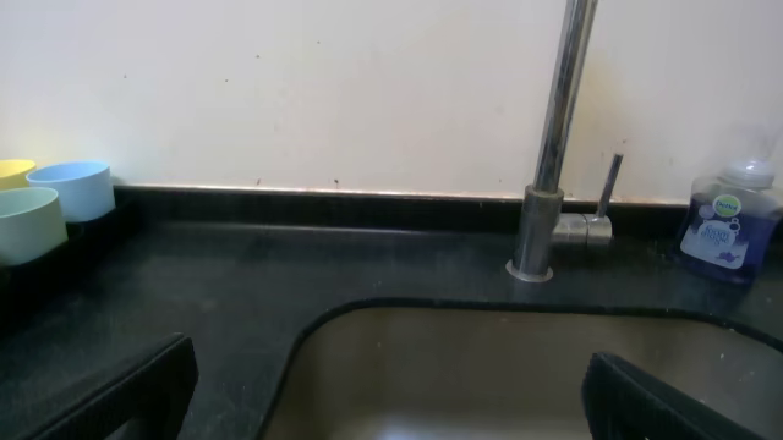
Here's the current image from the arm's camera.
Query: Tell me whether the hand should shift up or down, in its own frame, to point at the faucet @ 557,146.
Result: down
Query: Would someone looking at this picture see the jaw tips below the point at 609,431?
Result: no
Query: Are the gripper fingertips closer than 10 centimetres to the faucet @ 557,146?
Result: no
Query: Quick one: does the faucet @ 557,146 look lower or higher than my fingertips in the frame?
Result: higher
